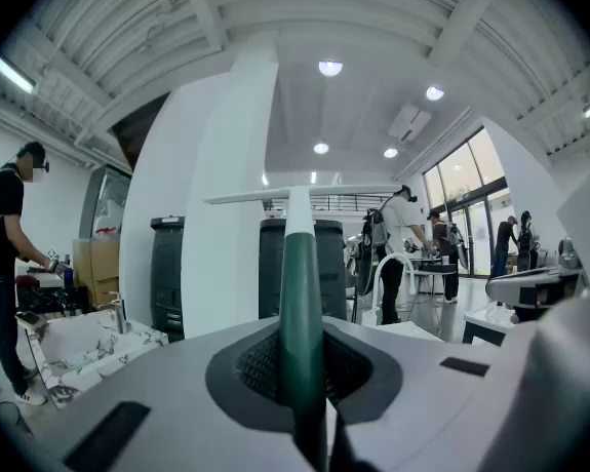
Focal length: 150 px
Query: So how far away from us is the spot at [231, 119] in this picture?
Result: About 51.4 cm
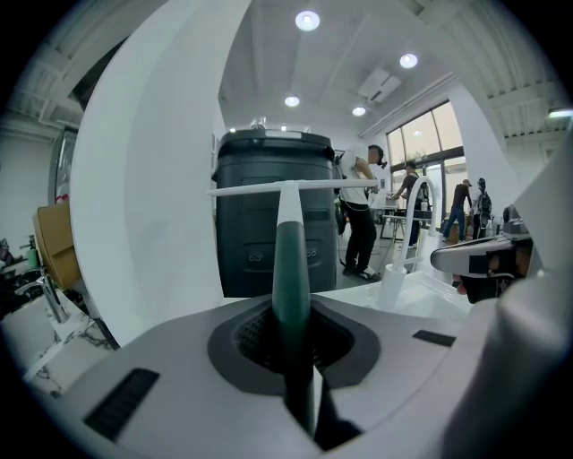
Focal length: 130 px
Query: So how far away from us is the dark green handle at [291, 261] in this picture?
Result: About 9.5 cm
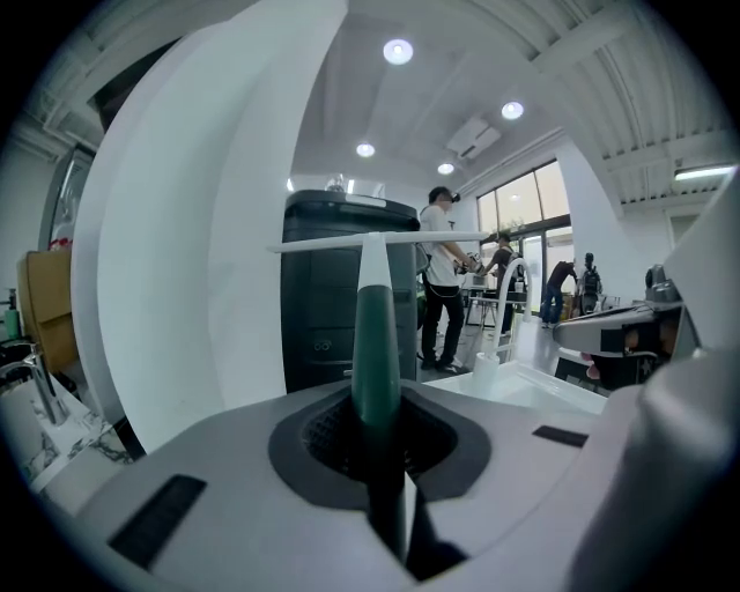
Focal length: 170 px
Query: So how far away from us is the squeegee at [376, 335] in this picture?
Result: About 9.6 cm
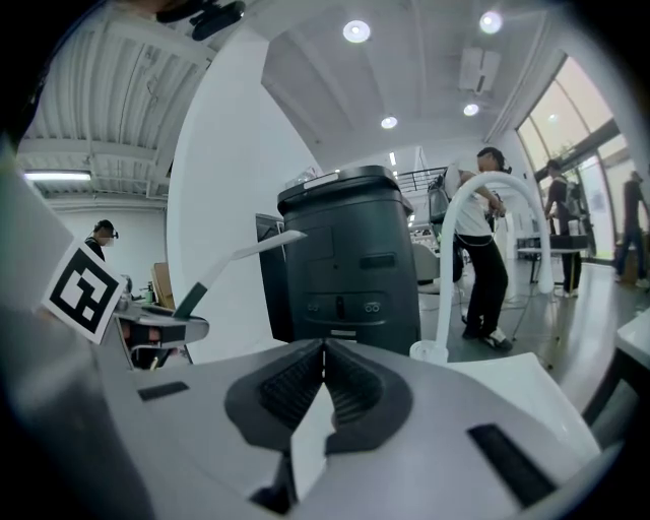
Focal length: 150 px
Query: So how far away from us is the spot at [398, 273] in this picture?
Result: About 48.8 cm
